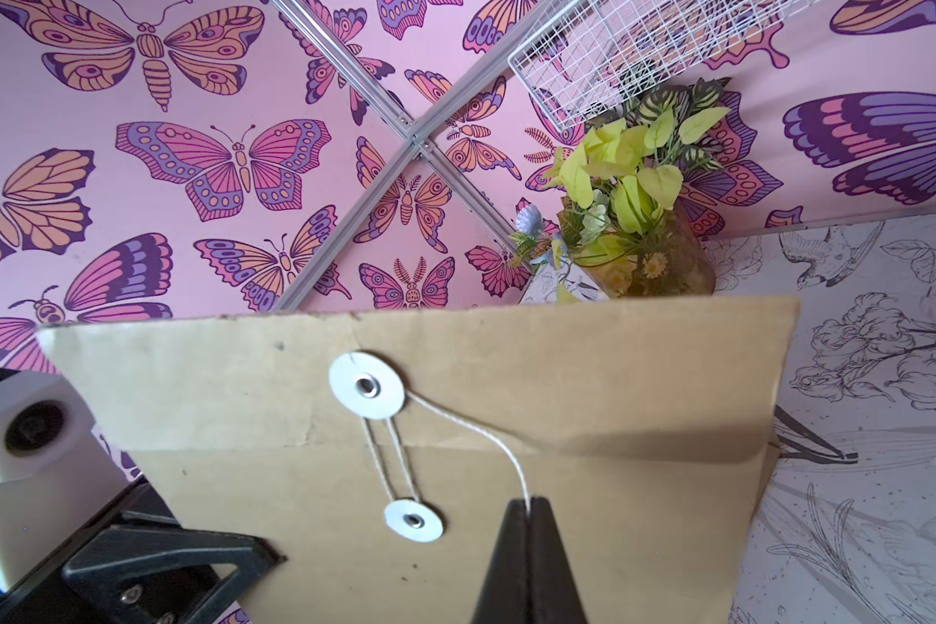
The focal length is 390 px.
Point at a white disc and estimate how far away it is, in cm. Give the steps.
Position in the image: (412, 520)
Edges: (385, 509), (442, 532)
Size in pixels = √((442 − 385)² + (532 − 509)²) = 61 px
True size ≈ 2.3 cm
Distance from the camera = focal length × true size ÷ size in pixels = 390 × 2.3 ÷ 61 = 14.7 cm
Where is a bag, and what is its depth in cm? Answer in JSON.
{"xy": [625, 393], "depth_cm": 10.2}
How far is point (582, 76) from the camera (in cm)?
53.4
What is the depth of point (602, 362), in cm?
9.9
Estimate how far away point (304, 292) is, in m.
0.710
